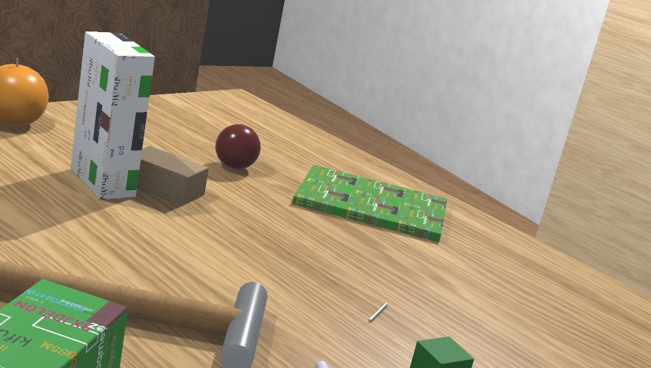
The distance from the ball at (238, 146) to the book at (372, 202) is 18 centimeters.
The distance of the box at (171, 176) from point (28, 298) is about 41 centimeters.
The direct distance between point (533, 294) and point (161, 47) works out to 79 centimeters.
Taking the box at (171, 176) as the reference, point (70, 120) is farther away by 18 centimeters.
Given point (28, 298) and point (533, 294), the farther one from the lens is point (533, 294).
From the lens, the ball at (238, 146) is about 113 centimeters away.
